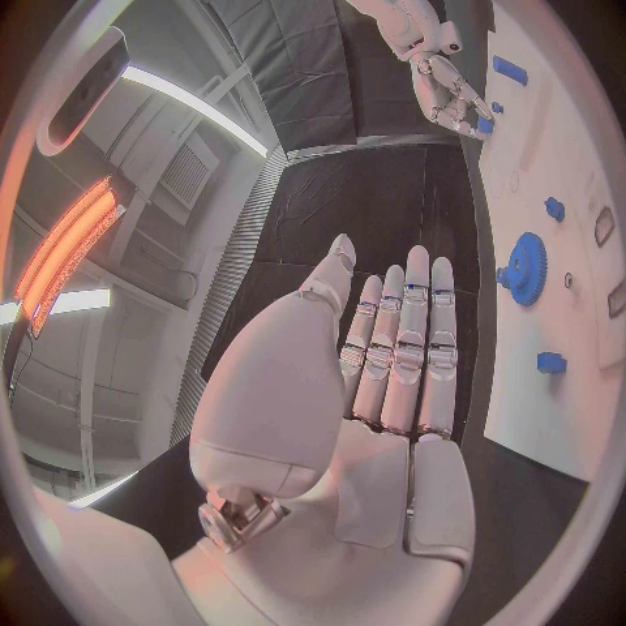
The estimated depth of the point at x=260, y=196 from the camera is 4.5 feet.
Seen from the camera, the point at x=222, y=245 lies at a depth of 4.8 feet.
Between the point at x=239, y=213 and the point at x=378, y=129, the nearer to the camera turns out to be the point at x=378, y=129.
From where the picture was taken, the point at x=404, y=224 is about 2.5 feet away.
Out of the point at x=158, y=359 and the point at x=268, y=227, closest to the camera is the point at x=268, y=227.
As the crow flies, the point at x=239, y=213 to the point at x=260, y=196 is 0.9 feet.
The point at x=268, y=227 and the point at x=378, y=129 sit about 3.3 feet from each other.
